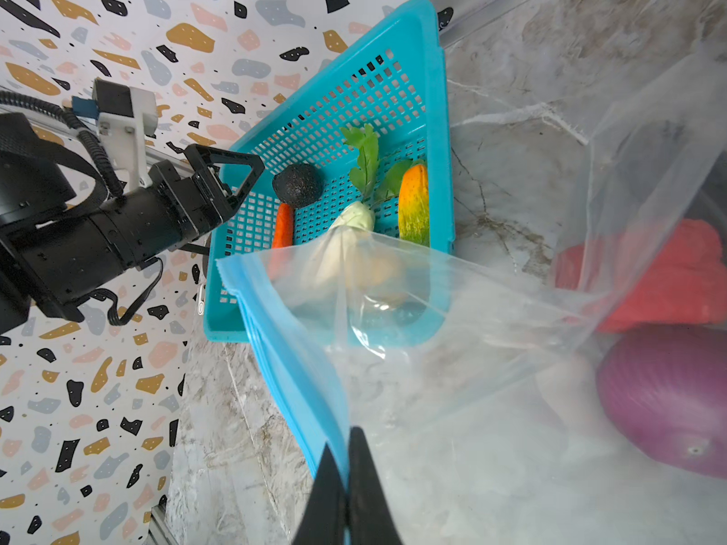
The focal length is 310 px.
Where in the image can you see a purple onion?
[694, 401]

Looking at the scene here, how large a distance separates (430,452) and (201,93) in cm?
58.8

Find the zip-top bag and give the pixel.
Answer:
[460, 353]

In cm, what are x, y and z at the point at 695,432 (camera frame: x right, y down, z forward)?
(17.7, 8.0, 17.5)

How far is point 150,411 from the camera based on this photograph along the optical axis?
0.662 metres

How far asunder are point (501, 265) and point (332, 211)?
9.16 inches

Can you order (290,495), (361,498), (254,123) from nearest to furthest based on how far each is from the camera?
(361,498), (290,495), (254,123)

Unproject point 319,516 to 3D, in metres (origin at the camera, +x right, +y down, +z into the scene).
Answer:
(-0.009, 0.047, 0.062)

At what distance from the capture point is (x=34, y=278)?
0.672ft

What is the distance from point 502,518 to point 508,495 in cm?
1.8

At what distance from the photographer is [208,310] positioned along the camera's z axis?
0.398 meters

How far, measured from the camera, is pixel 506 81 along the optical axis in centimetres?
30.0

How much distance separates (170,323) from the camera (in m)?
0.703

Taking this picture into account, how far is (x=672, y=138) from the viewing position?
0.218 m

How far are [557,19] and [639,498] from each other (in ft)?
1.149

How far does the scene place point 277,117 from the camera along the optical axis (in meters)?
0.363

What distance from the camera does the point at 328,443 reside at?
0.082 meters

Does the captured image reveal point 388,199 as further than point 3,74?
No

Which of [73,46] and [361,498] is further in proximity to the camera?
[73,46]
